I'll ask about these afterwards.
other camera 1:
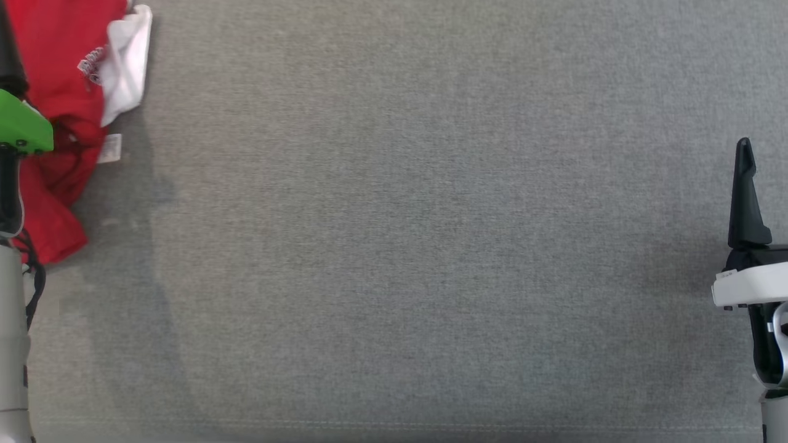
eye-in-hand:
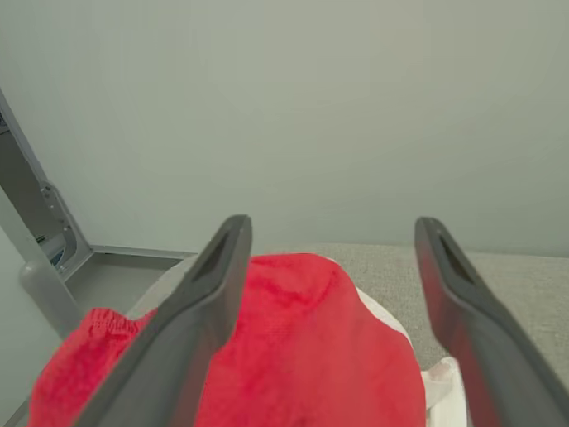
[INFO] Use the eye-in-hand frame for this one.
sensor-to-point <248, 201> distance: 67.9 cm
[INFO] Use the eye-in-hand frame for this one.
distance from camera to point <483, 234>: 60.2 cm
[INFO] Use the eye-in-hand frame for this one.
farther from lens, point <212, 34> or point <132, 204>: point <132, 204>
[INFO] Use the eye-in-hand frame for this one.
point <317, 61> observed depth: 51.4 cm
